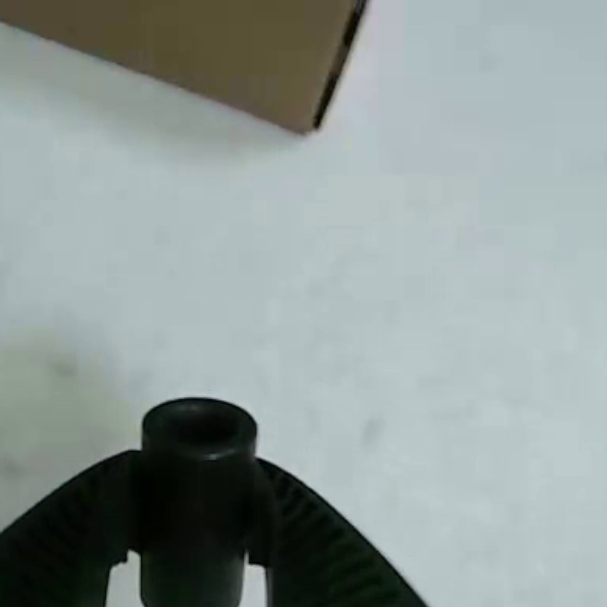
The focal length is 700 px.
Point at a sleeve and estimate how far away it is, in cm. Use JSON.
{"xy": [196, 523], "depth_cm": 12.0}
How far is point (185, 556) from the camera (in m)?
0.123
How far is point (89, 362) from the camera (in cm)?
18.7
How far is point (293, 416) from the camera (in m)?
0.188
